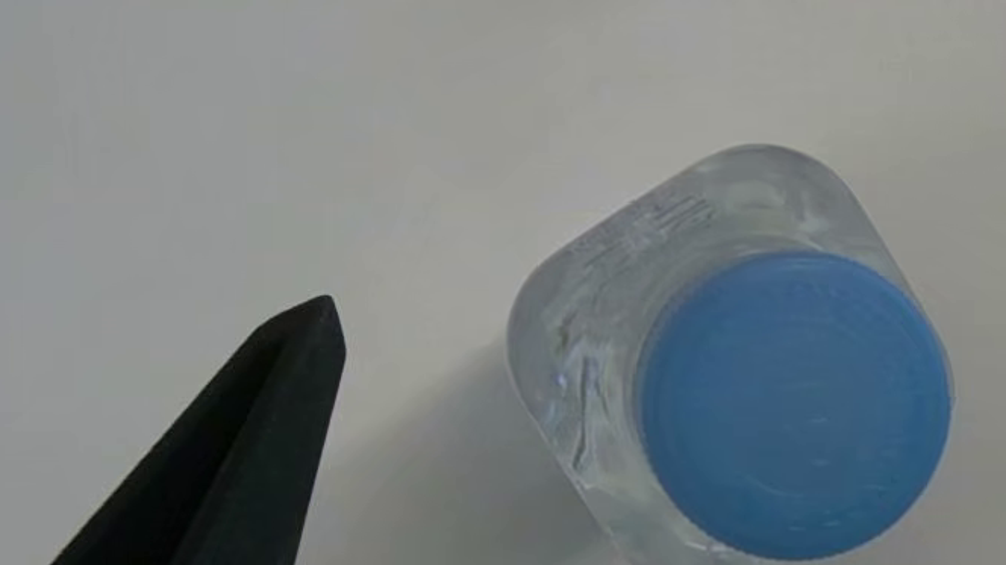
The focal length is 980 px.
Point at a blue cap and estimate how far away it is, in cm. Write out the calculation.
Position in the image: (793, 385)
Opposite edges: (642, 436), (947, 375)
Size in pixels = √((947 - 642)² + (436 - 375)²) = 311 px
Physical size ≈ 3.1 cm
Depth = focal length · physical size / size in pixels = 980 · 3.1 / 311 = 9.8 cm
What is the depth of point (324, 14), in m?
0.263
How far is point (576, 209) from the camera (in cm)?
26.8
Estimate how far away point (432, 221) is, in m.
0.267
